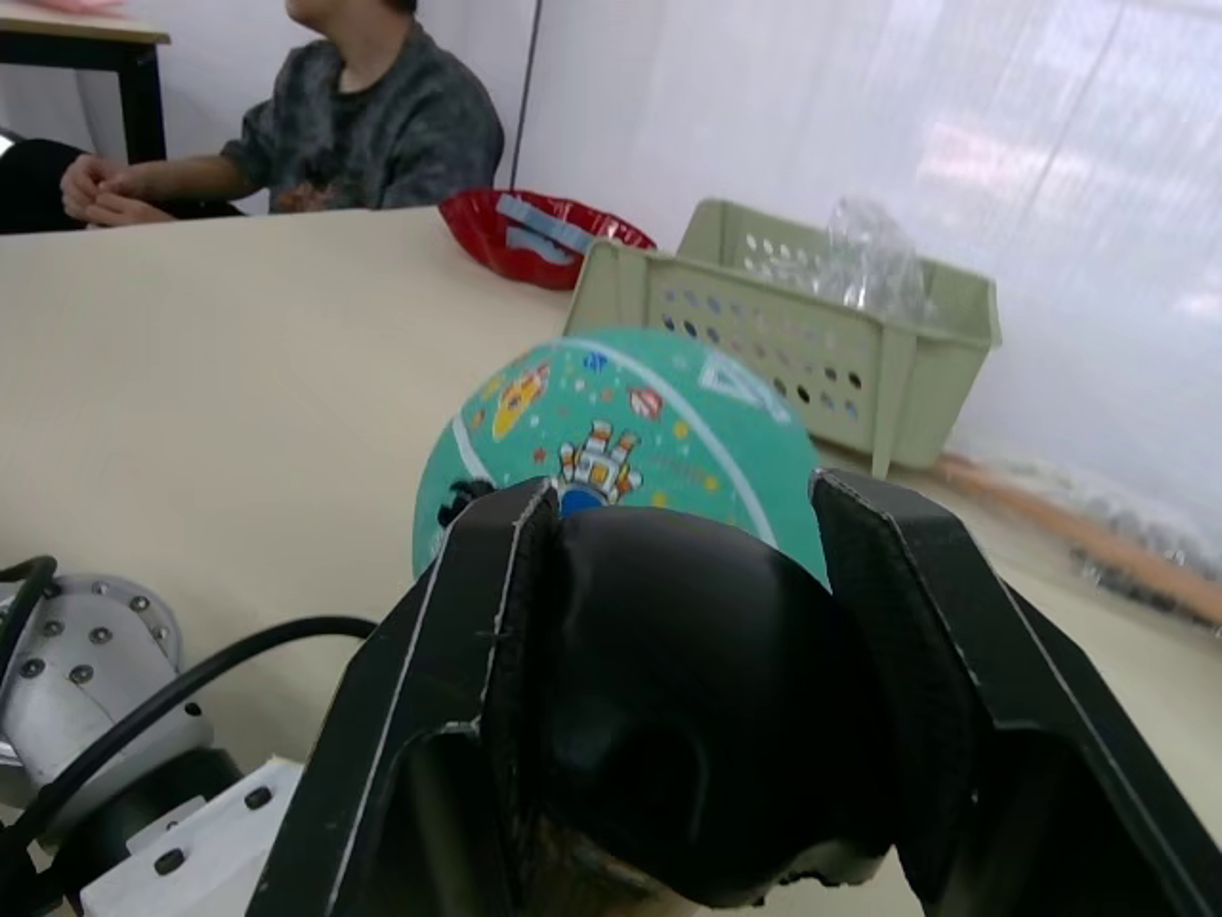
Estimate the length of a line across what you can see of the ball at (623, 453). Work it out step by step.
Actual size ~ 14.3 cm
Endpoints: (434, 449), (818, 458)
Apparent size = sqrt((818 - 434)**2 + (458 - 449)**2) = 384 px
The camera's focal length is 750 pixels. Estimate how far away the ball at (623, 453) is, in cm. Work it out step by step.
Distance from the camera = focal length * actual size / apparent size = 750 * 14.3 / 384 = 27.9 cm
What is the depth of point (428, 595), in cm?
6.7
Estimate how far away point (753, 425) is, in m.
0.264
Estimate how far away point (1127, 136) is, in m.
0.621
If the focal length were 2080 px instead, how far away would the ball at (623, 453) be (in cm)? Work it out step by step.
Distance from the camera = focal length * actual size / apparent size = 2080 * 14.3 / 384 = 77.5 cm
